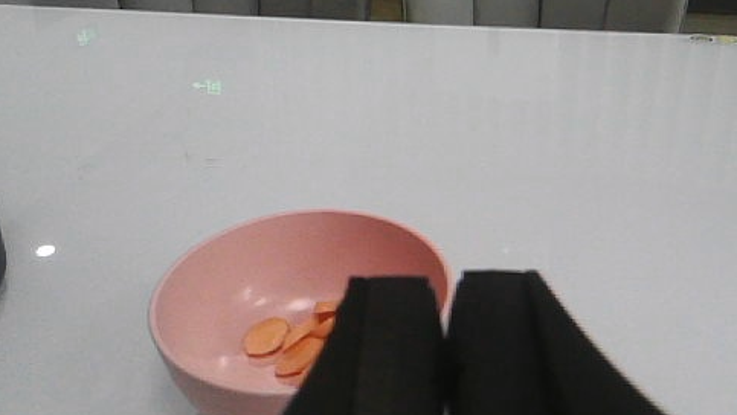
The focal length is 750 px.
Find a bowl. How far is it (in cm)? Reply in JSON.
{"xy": [276, 264], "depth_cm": 38.8}
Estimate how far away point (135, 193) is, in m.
0.529
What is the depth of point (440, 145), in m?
0.600
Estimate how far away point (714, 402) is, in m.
0.354
